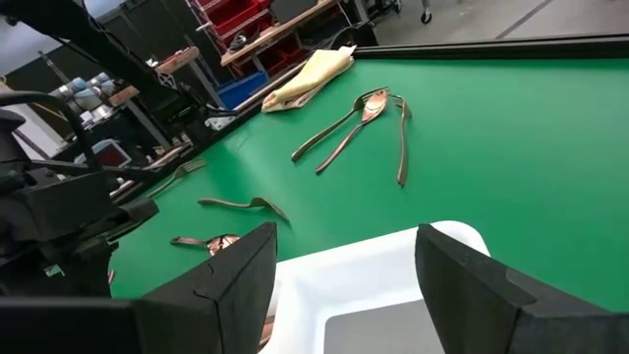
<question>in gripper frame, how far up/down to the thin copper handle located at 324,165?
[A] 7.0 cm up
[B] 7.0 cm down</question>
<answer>[B] 7.0 cm down</answer>
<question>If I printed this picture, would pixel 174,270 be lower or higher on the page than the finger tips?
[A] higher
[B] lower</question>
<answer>[B] lower</answer>
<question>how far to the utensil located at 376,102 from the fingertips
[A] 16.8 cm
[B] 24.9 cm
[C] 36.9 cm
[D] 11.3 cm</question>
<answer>[C] 36.9 cm</answer>
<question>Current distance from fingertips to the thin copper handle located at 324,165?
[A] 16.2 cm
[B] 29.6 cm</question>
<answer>[B] 29.6 cm</answer>
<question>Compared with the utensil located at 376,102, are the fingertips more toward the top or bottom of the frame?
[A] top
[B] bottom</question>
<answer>[B] bottom</answer>
